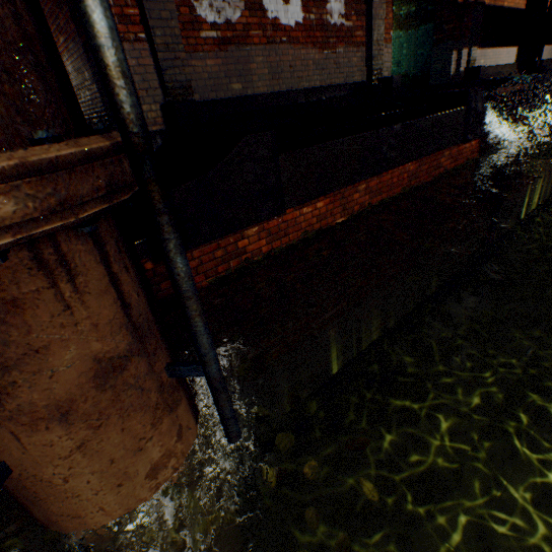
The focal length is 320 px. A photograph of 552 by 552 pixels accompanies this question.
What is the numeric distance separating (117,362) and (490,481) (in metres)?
6.28

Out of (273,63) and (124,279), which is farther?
(273,63)

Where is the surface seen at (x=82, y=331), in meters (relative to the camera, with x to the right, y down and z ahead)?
(-0.76, 0.22, 1.32)

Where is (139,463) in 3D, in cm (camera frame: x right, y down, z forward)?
(-69, 95, 164)

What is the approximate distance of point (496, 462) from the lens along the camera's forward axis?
5.26 metres

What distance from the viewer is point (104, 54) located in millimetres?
1055

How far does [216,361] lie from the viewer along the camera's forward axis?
5.51 feet

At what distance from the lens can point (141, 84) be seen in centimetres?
485

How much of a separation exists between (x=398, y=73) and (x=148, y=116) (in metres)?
10.7

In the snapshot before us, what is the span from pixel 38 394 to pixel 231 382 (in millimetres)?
3556

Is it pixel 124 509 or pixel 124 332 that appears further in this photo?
pixel 124 509

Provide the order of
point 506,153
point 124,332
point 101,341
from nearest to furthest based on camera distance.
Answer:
1. point 101,341
2. point 124,332
3. point 506,153

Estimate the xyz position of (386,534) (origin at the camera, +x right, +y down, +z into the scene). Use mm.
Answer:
(1614, 3783, 4550)

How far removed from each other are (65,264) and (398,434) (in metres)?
6.17

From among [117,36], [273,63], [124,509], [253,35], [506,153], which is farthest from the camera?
[506,153]

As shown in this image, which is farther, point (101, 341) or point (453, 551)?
point (453, 551)

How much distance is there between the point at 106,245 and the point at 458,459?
6384 mm

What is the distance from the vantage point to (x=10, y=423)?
1.29 m

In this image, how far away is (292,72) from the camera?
6.46m

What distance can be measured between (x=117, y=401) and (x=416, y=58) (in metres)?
13.8

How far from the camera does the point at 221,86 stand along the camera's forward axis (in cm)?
568

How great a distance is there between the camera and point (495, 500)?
4826 mm

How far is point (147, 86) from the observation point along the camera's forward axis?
4906 mm
